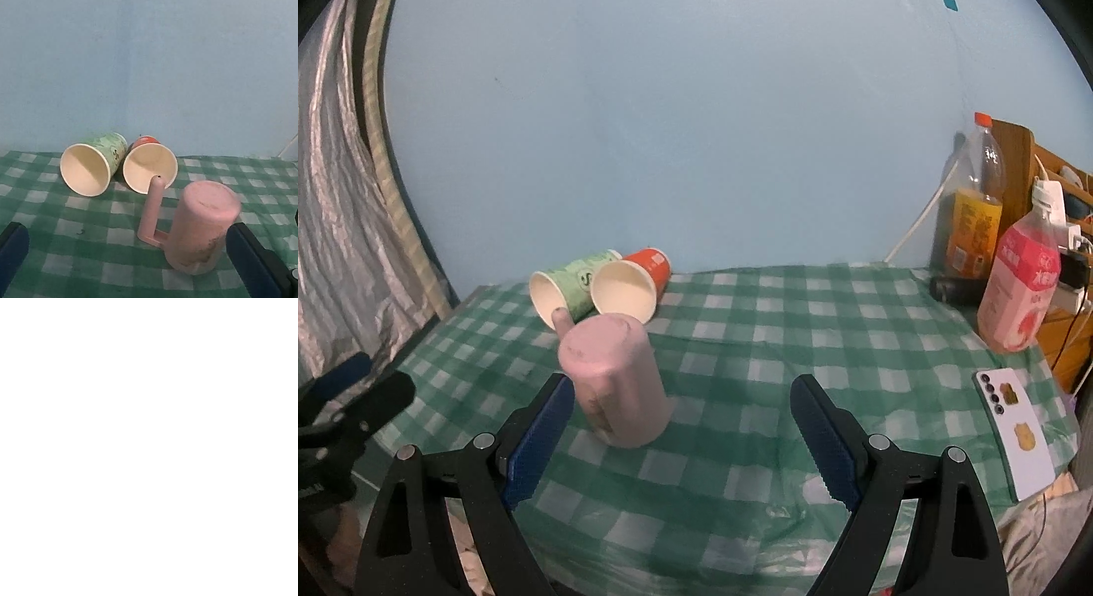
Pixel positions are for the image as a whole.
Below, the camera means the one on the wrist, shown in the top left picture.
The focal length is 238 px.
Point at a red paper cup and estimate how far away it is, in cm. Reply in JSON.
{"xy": [149, 166], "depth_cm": 43.8}
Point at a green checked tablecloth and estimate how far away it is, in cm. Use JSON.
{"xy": [58, 280], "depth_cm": 23.1}
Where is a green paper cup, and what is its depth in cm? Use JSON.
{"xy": [91, 166], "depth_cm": 40.9}
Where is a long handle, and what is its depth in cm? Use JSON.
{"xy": [153, 214], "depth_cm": 28.1}
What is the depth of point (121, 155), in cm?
42.3
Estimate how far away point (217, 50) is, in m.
0.42
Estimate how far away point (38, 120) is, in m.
0.47
